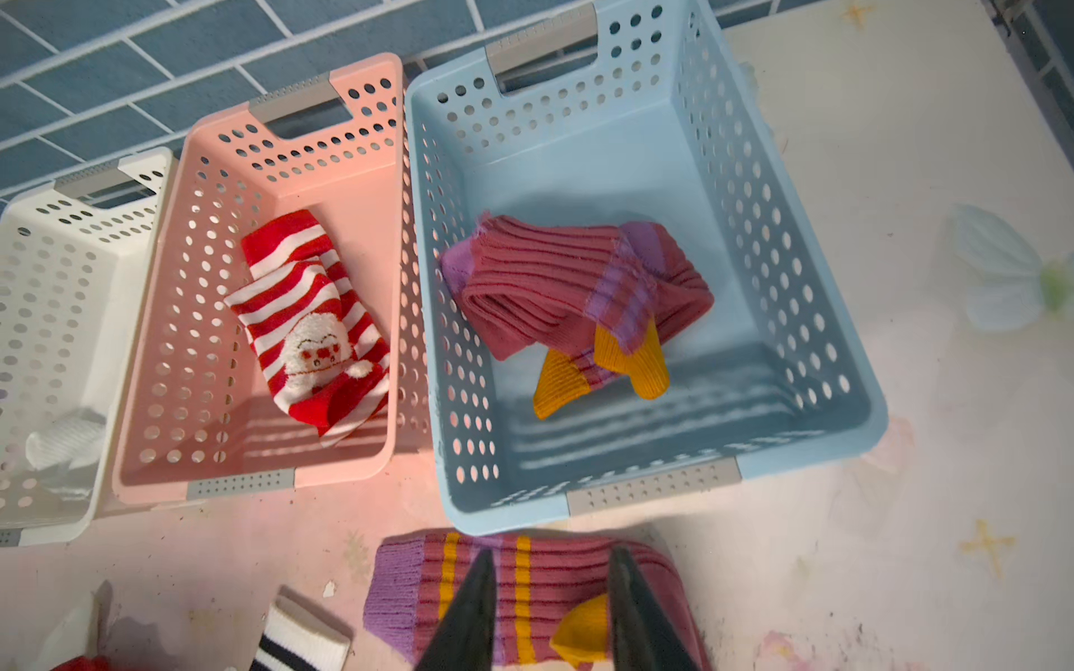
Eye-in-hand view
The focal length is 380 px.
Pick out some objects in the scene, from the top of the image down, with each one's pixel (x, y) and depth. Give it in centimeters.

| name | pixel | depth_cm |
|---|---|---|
| blue plastic basket | [607, 111] | 32.3 |
| red white striped sock | [323, 359] | 27.7 |
| pink plastic basket | [200, 419] | 30.4 |
| striped knitted sock | [415, 580] | 26.1 |
| black and white sock | [292, 639] | 28.0 |

